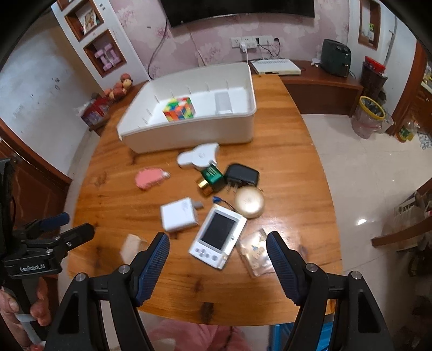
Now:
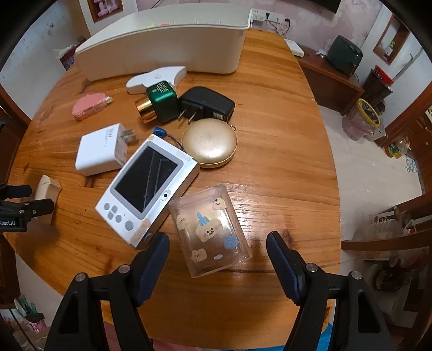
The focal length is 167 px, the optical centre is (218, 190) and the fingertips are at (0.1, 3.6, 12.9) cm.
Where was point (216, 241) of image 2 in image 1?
[263, 257]
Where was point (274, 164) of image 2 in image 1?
[290, 206]
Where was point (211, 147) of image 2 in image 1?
[252, 207]
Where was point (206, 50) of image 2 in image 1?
[230, 131]
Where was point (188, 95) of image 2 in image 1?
[229, 172]
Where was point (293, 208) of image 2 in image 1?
[304, 231]
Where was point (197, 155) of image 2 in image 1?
[244, 213]
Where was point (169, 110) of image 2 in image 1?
[219, 184]
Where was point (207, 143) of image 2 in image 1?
[249, 204]
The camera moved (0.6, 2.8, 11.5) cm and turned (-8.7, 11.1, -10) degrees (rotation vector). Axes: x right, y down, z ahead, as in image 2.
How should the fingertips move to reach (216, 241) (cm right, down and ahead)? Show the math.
Match in image 1: (263, 257)
Lens distortion: too large to triangulate
Estimated depth: about 11.0 cm
Right of the camera = (x - centre x) * depth / focal length = (216 - 218) * 11.0 / 167 = -0.1 cm
Down from the camera = (y - centre y) * depth / focal length = (241 - 190) * 11.0 / 167 = 3.4 cm
From the fingertips = (right, down, depth) - fingertips = (-0.1, 3.4, 11.0) - (0.1, 3.6, 12.9) = (-0.2, -0.2, -1.9) cm
Between the fingers? yes
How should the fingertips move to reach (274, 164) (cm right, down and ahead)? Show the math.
Match in image 1: (290, 206)
Lens distortion: too large to triangulate
Estimated depth: about 16.1 cm
Right of the camera: about 5.7 cm
Down from the camera: about -2.7 cm
From the fingertips = (right, down, depth) - fingertips = (5.7, -2.7, 16.1) - (0.1, 3.6, 12.9) = (5.6, -6.3, 3.2) cm
Between the fingers? no
